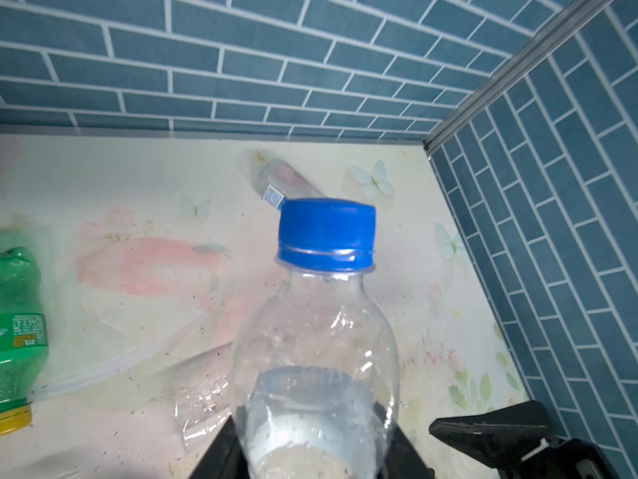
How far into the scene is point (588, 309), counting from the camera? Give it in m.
0.544 meters
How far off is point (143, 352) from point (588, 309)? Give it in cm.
78.0 centimeters
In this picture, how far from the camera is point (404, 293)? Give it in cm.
52.6 centimeters
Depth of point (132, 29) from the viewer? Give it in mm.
312 millimeters
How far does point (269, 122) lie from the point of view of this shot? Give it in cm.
51.5 centimeters
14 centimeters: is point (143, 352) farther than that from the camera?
Yes
